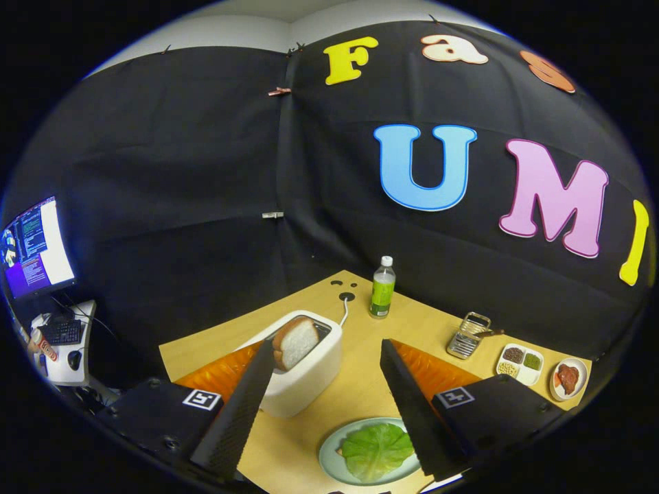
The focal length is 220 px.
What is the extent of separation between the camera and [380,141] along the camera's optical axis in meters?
0.677

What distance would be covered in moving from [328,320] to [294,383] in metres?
0.148

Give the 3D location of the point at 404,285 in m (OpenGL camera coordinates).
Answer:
(0.273, -0.160, -0.774)

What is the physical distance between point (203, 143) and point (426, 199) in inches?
33.98

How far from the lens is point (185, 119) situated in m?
0.619

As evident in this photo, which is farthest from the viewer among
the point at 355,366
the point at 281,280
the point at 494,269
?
the point at 281,280

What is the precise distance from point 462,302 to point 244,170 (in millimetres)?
1016

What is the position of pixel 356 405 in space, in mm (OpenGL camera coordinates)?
(53, -354, -333)

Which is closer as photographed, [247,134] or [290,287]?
[247,134]

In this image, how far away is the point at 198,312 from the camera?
0.818 m

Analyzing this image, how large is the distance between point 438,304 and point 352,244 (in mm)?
424

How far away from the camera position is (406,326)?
1.884 ft

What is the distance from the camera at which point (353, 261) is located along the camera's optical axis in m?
0.927

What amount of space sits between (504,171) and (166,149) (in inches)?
44.15

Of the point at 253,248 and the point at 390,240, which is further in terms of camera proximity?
the point at 253,248

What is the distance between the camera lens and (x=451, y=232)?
0.606m

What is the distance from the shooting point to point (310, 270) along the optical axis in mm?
1095

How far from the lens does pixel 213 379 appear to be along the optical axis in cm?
8.2

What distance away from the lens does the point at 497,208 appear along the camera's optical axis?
0.485m

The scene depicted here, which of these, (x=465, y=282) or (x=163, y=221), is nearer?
(x=465, y=282)

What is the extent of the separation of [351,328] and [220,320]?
656 millimetres

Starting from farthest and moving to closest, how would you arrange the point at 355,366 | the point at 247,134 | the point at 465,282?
the point at 247,134, the point at 465,282, the point at 355,366

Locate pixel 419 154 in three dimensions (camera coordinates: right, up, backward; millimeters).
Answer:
(275, 330, -603)
